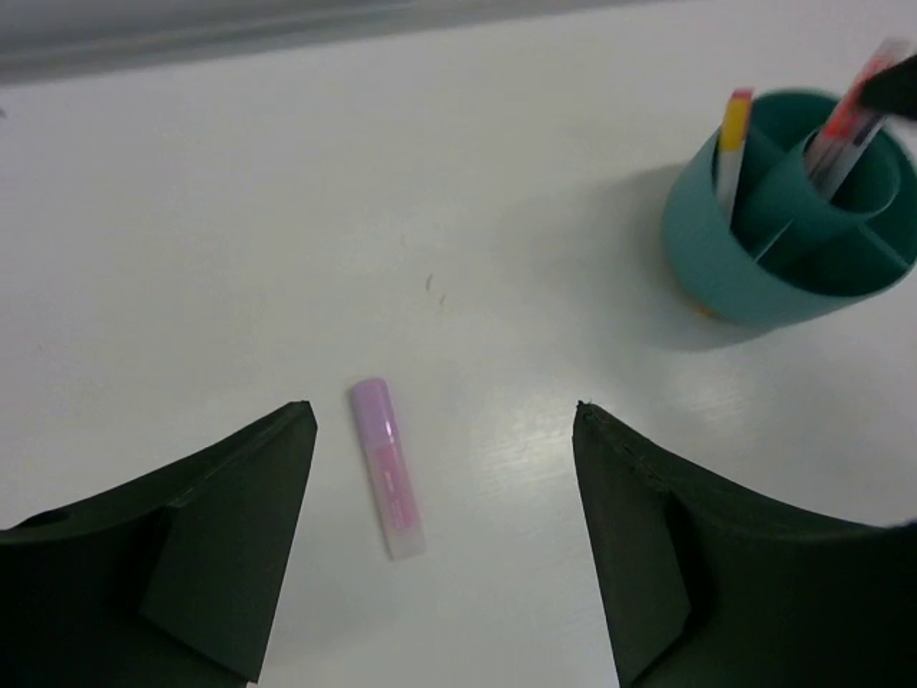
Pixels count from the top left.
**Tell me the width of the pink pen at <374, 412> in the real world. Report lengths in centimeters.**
The pink pen at <374, 412>: about 2.4 cm.

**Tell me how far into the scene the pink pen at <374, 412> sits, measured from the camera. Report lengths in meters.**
0.384 m, roughly.

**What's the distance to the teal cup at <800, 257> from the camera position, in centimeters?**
38.1 cm.

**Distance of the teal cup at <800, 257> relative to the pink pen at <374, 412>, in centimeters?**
Somewhere around 31.0 cm.

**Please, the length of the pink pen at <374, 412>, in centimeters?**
Looks like 12.0 cm.

